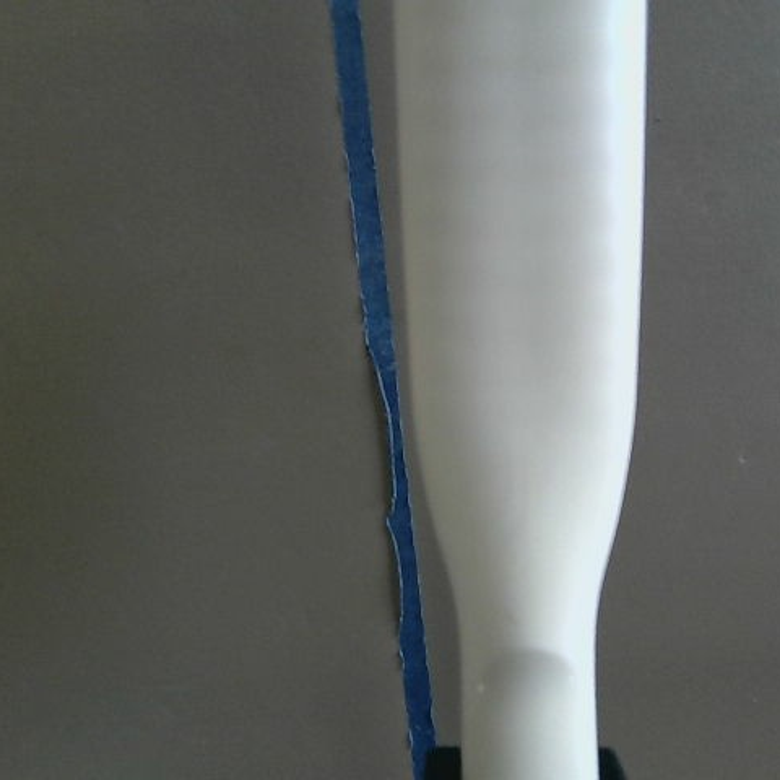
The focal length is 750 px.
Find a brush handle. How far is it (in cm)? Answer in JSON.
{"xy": [519, 90], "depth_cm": 10.9}
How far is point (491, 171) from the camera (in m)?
0.111
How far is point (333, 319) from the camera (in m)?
0.266
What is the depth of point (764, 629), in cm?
27.2
